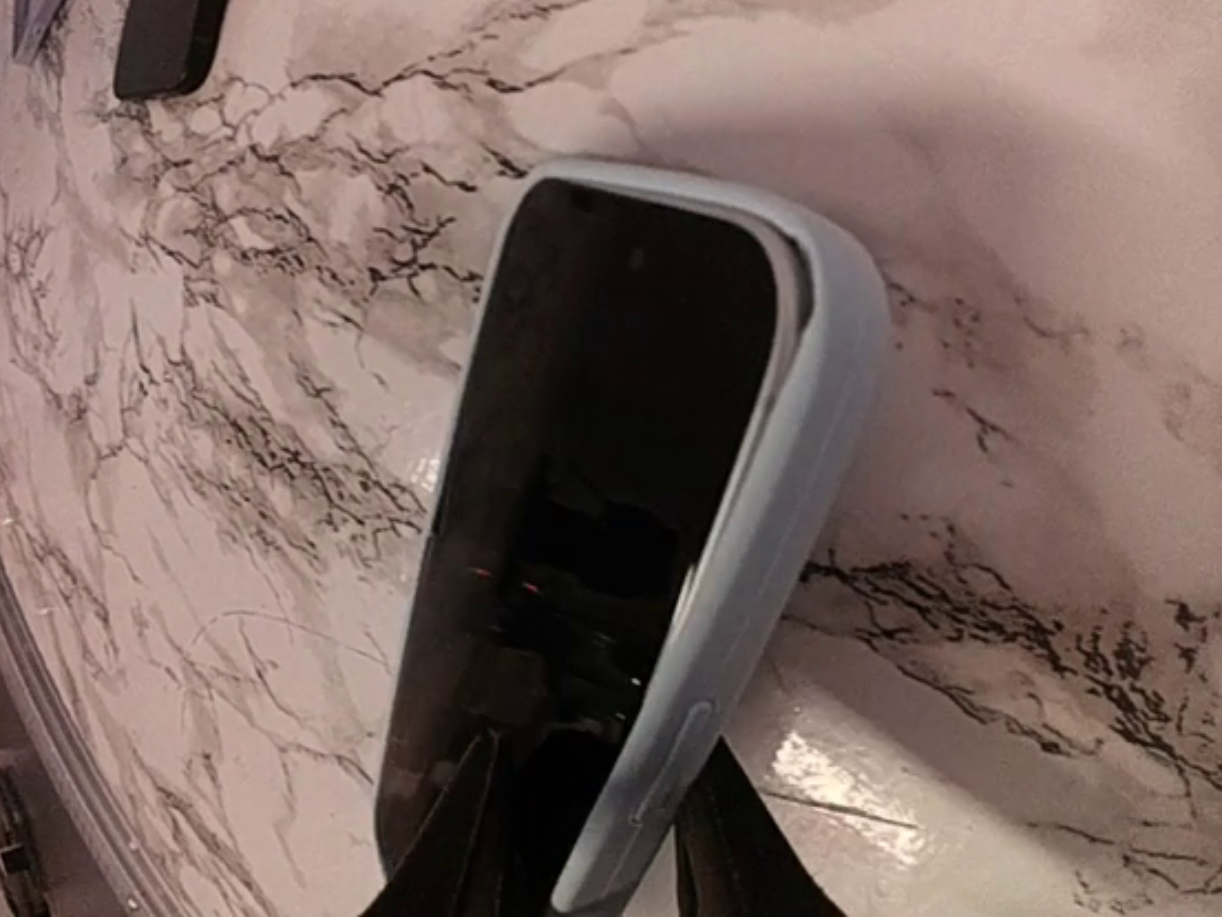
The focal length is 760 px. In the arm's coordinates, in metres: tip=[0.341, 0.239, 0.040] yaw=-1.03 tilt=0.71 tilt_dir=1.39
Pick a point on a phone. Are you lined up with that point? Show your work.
Phone: at (668, 385)
Going straight down, the gripper lands at: (598, 767)
Error right in the image ~ 0.005 m
Error up in the image ~ 0.052 m
Image right, in the arm's axes = (cos(yaw), sin(yaw)) = (cos(-1.03), sin(-1.03)) = (0.515, -0.857)
Image up, in the arm's axes = (-sin(yaw), cos(yaw)) = (0.857, 0.515)
Move = error right * image right + error up * image up = 0.005 * (0.515, -0.857) + 0.052 * (0.857, 0.515) = (0.047, 0.022) m
Goal = tip + move = (0.341, 0.239) + (0.047, 0.022) = (0.388, 0.261) m
Distance to move = sqrt(0.047**2 + 0.022**2) = 0.052 m
Lined up (within 0.02 m)? 0.052 >= 0.02, so no
